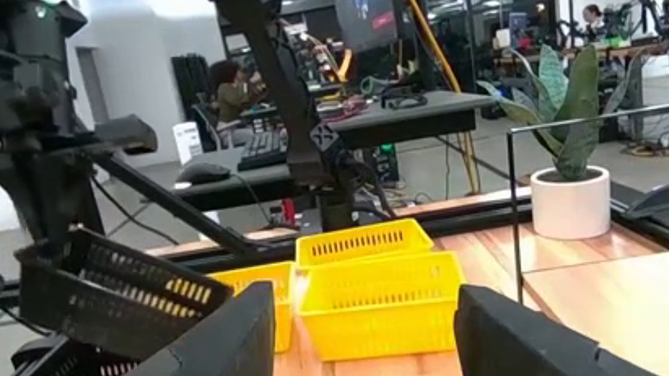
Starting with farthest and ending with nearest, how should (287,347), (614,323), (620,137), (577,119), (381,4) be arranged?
(620,137)
(381,4)
(577,119)
(287,347)
(614,323)

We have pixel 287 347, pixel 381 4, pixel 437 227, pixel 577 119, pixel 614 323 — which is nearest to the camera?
pixel 614 323

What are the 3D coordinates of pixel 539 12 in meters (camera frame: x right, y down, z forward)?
(1.586, -1.358, 4.158)

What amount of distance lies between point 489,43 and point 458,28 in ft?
0.884

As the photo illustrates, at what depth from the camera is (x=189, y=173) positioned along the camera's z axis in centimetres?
117.0

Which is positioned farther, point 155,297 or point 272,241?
point 272,241

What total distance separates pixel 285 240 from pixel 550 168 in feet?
1.306

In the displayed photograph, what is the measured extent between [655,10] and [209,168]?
12.270 ft

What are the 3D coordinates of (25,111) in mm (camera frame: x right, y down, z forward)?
(-220, -54, 372)

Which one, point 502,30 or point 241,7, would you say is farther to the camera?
point 502,30

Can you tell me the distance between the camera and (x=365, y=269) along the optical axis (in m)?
0.567

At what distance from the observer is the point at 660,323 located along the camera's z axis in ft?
1.270

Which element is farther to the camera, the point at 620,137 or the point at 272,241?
the point at 620,137

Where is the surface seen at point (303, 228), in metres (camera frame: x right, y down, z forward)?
(-0.050, 0.066, 0.851)

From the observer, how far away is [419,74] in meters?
1.404

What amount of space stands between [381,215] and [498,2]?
153.01 inches

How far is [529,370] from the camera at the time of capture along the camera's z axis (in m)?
0.076

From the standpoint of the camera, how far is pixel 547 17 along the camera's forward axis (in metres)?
4.140

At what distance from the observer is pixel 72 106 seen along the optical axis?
435 mm

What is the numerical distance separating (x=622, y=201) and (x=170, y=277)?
23.60 inches

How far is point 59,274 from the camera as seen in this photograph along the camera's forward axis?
1.284ft

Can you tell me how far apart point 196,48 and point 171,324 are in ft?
13.766

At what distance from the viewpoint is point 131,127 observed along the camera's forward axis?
1.331ft
